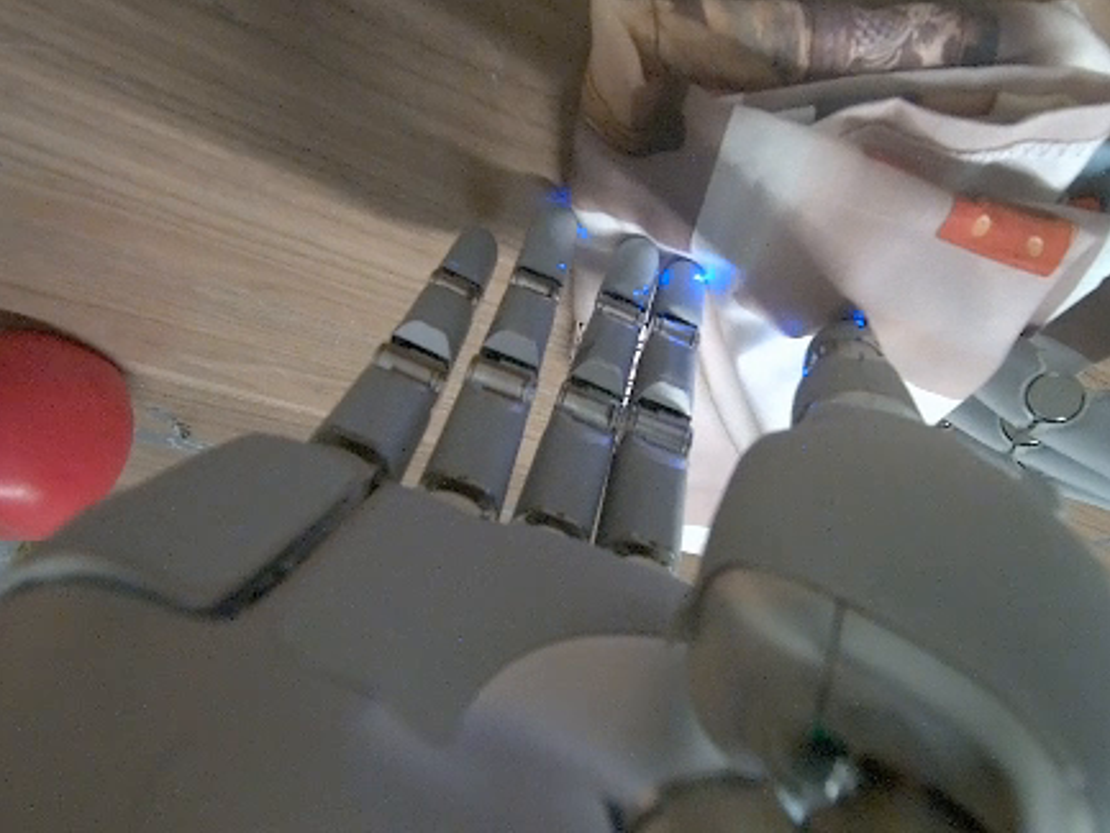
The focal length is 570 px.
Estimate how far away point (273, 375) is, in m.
0.260
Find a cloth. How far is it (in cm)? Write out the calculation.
Location: (839, 144)
Endpoints: (804, 4), (947, 410)
Apparent size = √((947 − 804)² + (410 − 4)²) = 430 px
Physical size ≈ 9.8 cm
Distance from the camera = focal length × physical size ÷ apparent size = 570 × 9.8 ÷ 430 = 13.0 cm
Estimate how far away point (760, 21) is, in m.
0.122
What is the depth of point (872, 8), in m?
0.125
